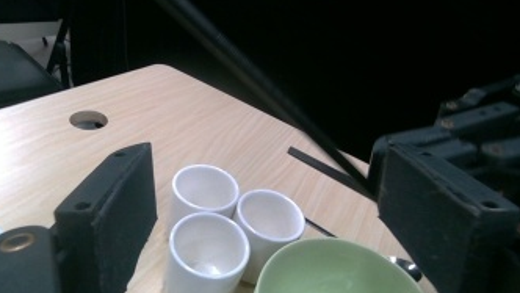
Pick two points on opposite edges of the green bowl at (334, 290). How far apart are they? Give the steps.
Actual span ≈ 12.0 cm
Opposite edges: (256, 284), (417, 284)
Apparent span = 417 - 256 = 161 px
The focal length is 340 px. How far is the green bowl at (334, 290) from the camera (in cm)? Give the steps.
Distance from the camera = focal length × actual span / apparent span = 340 × 12.0 / 161 = 25.3 cm
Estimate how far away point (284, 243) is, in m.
0.284
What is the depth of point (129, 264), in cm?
7.9
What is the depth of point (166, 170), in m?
0.425
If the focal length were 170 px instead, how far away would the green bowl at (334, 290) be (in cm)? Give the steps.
Distance from the camera = focal length × actual span / apparent span = 170 × 12.0 / 161 = 12.7 cm
